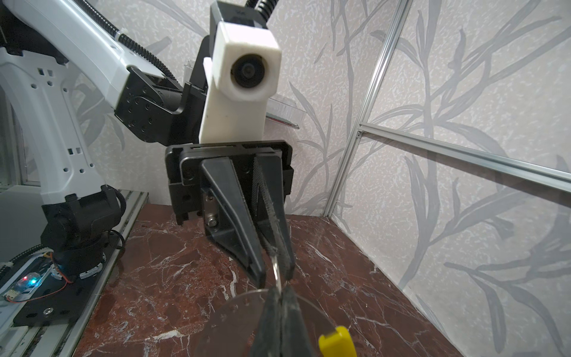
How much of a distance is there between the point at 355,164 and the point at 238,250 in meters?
0.799

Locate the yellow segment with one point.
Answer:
(337, 343)

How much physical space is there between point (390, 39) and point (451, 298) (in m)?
0.798

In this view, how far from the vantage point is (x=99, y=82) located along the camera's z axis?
222 mm

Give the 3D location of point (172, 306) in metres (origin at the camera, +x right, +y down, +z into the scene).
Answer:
(-0.191, 0.214, 0.362)

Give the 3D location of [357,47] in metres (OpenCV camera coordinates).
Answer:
(0.288, -0.451, 0.731)

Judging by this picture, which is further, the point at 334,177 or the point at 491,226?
the point at 334,177

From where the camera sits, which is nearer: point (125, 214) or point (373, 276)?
point (125, 214)

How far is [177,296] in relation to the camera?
0.381 metres

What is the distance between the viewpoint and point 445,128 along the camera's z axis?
562mm

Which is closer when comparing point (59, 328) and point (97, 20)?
point (97, 20)

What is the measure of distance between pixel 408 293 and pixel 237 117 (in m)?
0.693

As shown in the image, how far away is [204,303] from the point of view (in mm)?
383

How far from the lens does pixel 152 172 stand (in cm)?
65.6

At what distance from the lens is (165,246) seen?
1.587 ft

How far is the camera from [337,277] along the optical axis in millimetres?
552

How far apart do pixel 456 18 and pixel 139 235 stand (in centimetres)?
101.6

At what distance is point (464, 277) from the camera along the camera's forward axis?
0.487m
